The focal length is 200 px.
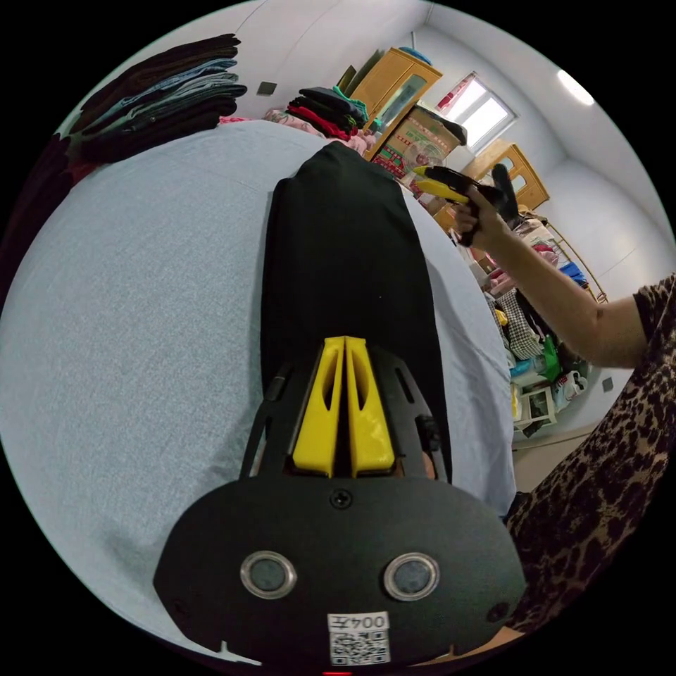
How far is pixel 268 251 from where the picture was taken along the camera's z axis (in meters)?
0.210

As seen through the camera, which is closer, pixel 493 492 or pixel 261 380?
pixel 261 380

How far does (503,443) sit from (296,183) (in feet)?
2.214

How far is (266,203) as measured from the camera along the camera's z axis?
248 mm

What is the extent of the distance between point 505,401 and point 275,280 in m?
0.577

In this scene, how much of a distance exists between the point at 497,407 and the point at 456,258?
49.5cm

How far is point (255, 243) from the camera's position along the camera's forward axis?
0.692 feet

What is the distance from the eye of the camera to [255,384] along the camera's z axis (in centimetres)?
15.6

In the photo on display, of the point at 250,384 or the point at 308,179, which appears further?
the point at 308,179

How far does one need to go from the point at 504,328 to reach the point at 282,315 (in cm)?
165.1

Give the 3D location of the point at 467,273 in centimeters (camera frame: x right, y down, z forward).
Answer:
(44.1, -24.6, 58.5)

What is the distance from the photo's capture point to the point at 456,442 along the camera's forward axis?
257mm

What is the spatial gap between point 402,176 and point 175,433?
2968mm

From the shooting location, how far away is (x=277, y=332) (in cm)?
17.3

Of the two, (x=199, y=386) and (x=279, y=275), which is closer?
(x=199, y=386)

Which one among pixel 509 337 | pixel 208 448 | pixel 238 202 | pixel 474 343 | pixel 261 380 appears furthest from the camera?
pixel 509 337

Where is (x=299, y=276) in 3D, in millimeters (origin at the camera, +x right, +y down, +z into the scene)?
(-43, -70, 195)

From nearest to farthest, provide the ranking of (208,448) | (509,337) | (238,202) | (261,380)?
(208,448) < (261,380) < (238,202) < (509,337)

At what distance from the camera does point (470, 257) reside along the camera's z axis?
1907 millimetres

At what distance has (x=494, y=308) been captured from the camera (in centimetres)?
123.4

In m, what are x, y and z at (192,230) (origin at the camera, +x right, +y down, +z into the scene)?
(-0.178, -0.136, 0.174)

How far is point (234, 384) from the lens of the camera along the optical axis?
0.146 meters

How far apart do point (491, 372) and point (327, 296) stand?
0.440 metres
